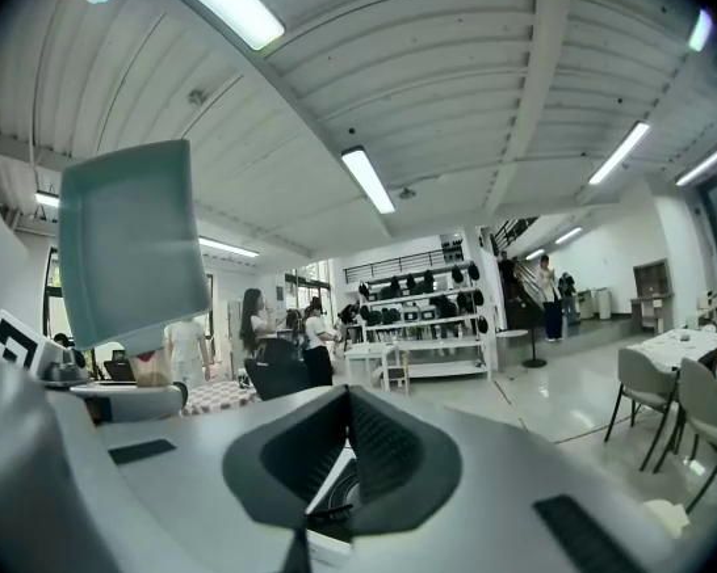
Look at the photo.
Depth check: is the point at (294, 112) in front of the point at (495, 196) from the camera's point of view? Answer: yes
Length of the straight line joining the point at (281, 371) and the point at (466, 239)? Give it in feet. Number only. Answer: 12.2
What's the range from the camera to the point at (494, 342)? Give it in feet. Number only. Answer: 9.6
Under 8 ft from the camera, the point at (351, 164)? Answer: yes
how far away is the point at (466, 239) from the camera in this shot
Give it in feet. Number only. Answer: 11.3
